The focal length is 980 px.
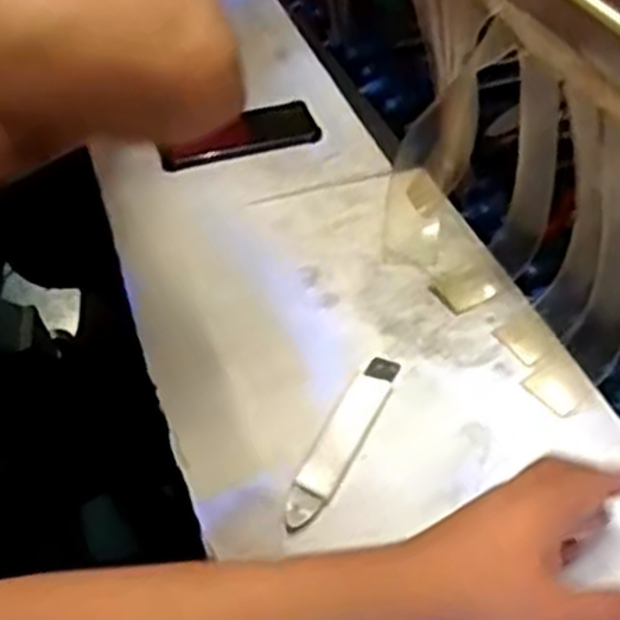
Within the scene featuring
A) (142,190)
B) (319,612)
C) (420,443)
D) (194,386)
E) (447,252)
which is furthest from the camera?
(142,190)

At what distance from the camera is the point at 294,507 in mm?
620

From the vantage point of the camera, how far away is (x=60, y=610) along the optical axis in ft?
1.401

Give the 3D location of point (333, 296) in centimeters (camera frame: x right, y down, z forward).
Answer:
(1.9, -1.1, 80.0)

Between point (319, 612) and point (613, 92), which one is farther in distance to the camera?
point (613, 92)

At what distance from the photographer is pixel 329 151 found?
0.982 meters

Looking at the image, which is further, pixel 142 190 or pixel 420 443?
pixel 142 190

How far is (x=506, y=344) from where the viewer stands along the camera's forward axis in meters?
0.743

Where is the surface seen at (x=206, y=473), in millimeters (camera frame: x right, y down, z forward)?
(-72, 114, 680)

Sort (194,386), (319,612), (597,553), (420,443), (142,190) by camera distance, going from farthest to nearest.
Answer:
(142,190) → (194,386) → (420,443) → (597,553) → (319,612)

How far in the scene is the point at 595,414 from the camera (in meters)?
0.675

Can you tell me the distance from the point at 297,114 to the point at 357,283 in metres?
0.289

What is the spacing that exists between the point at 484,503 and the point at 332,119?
61.5cm

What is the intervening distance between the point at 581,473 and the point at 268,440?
0.783ft

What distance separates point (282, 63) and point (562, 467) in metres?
0.734

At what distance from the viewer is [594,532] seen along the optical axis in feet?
1.925

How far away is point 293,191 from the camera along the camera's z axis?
0.926m

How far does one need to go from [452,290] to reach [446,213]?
9.6 centimetres

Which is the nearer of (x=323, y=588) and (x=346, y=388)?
(x=323, y=588)

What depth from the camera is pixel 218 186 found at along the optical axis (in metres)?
0.958

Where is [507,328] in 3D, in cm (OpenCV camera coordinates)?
(15.2, 1.4, 75.8)

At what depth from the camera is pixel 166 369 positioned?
2.474 feet

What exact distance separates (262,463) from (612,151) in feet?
1.017
